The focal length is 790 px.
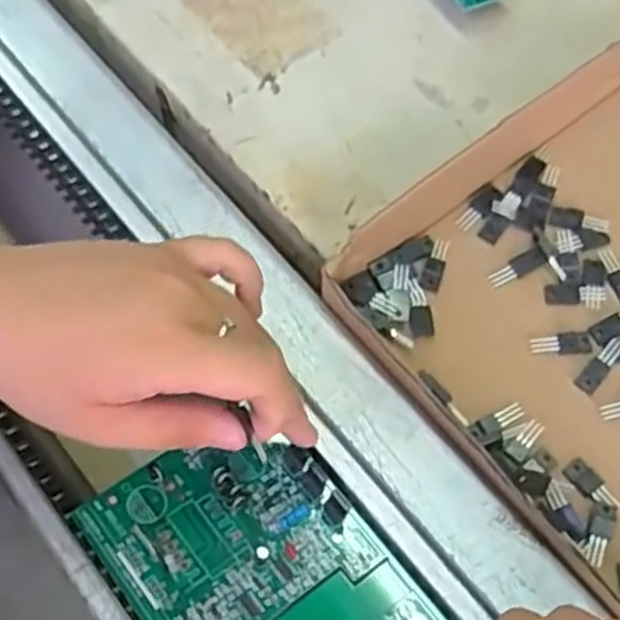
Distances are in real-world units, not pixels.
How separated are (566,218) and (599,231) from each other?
0.69 inches

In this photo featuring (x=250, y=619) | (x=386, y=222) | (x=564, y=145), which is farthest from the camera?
(x=564, y=145)

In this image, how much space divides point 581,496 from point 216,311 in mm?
180

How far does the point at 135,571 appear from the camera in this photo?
0.30 metres

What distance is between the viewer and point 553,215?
0.40m

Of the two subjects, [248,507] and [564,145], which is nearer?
[248,507]

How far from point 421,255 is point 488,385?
0.07 m

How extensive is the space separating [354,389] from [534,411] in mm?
83

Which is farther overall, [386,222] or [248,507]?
[386,222]

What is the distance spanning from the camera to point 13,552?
0.29 metres

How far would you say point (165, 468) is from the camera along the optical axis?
1.077ft

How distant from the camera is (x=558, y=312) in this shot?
0.37 m

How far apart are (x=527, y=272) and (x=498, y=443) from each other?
0.09 metres

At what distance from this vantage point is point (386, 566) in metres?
0.31

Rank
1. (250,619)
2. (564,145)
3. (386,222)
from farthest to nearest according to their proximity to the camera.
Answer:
(564,145) > (386,222) > (250,619)

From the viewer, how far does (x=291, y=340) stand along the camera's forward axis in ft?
1.15

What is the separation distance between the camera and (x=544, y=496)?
32.7cm

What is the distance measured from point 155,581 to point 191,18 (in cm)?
33.4

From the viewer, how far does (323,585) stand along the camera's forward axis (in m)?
0.30

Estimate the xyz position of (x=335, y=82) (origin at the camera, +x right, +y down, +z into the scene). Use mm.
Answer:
(14, -122, 460)

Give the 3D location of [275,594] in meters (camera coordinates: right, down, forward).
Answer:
(-0.014, 0.114, 0.301)

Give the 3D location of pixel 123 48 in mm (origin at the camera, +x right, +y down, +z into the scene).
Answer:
(-108, -147, 484)
